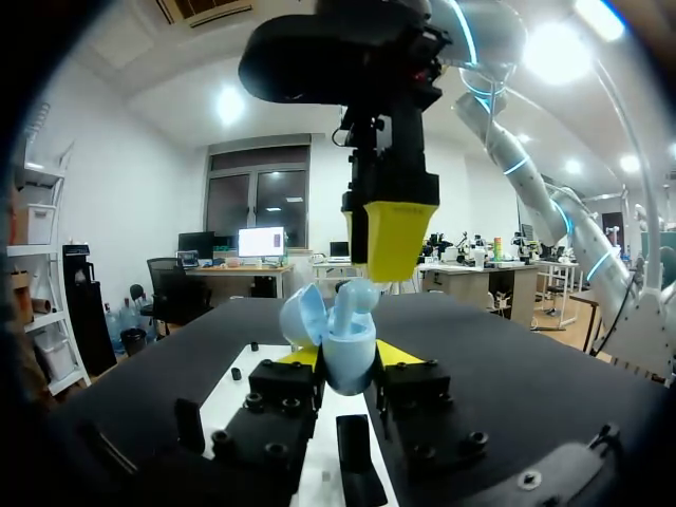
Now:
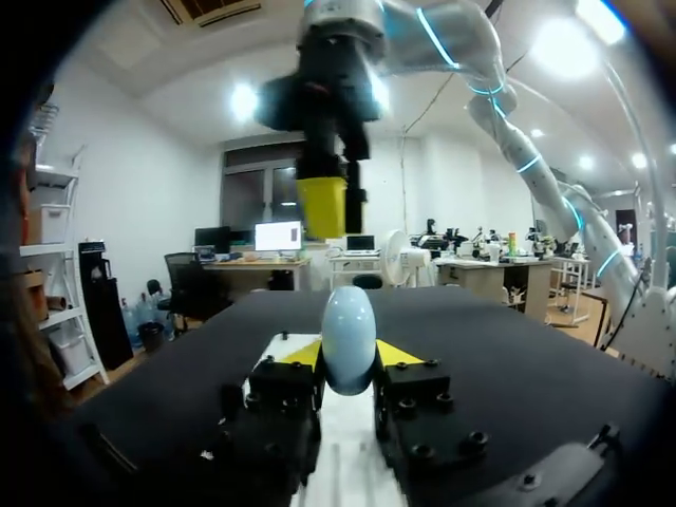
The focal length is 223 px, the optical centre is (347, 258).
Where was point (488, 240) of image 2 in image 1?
[473, 245]
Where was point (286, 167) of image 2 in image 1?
[271, 172]
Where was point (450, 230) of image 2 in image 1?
[434, 236]
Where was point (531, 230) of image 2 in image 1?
[517, 235]
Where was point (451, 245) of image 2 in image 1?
[435, 251]
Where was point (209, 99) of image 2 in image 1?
[196, 102]
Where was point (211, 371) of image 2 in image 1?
[179, 382]
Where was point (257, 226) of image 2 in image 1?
[240, 231]
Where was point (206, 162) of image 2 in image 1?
[192, 165]
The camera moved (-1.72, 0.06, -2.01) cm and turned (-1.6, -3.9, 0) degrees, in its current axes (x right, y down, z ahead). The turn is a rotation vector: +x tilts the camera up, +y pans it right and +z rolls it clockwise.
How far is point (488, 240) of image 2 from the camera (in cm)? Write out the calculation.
In image 1: (473, 245)
Lens distortion: too large to triangulate
Estimated depth: about 195.7 cm
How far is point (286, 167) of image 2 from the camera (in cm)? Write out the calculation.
In image 1: (271, 172)
Lens distortion: too large to triangulate
Estimated depth: about 286.9 cm
